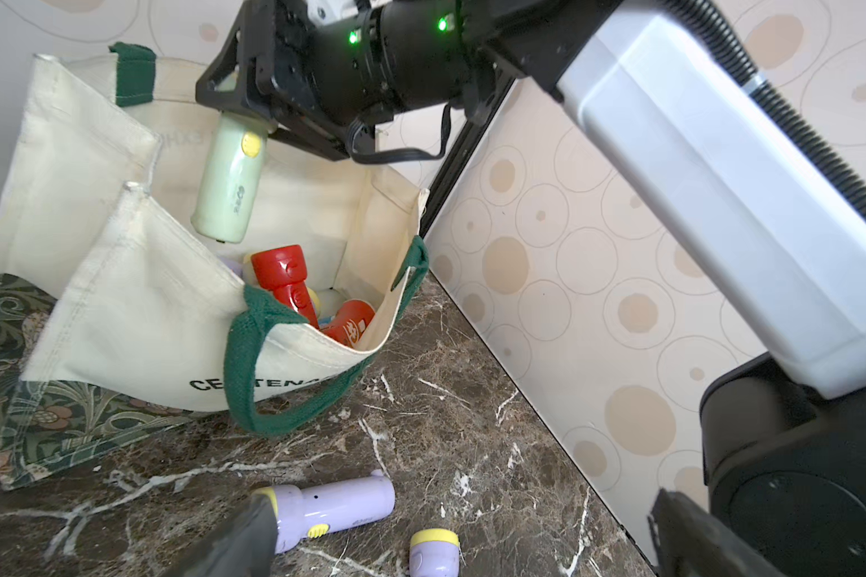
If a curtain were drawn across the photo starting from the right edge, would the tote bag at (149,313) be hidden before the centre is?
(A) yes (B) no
B
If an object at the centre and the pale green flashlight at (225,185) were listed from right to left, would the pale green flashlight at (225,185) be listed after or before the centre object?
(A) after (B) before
A
